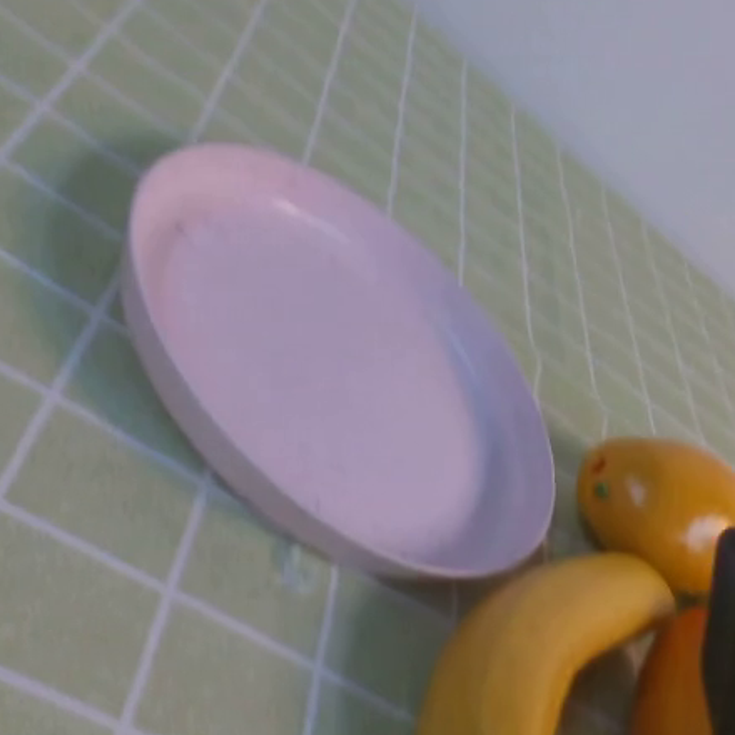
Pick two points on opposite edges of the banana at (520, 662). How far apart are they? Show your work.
True size ~ 3.6 cm
Edges: (464, 619), (565, 696)
Size in pixels = sqrt((565 - 464)**2 + (696 - 619)**2) = 127 px
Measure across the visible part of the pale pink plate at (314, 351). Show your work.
True size ~ 17.5 cm
Edges: (142, 182), (520, 560)
Size in pixels = sqrt((520 - 142)**2 + (560 - 182)**2) = 535 px
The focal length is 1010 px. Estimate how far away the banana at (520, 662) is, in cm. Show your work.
Depth = focal length * true size / size in pixels = 1010 * 3.6 / 127 = 28.6 cm
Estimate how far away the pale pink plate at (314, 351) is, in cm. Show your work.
Depth = focal length * true size / size in pixels = 1010 * 17.5 / 535 = 33.0 cm
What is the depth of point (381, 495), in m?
0.333
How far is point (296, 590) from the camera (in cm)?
28.2
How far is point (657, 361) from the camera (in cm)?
60.8
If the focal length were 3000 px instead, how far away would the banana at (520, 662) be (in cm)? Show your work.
Depth = focal length * true size / size in pixels = 3000 * 3.6 / 127 = 85.0 cm
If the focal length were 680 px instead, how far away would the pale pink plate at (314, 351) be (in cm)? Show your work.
Depth = focal length * true size / size in pixels = 680 * 17.5 / 535 = 22.2 cm
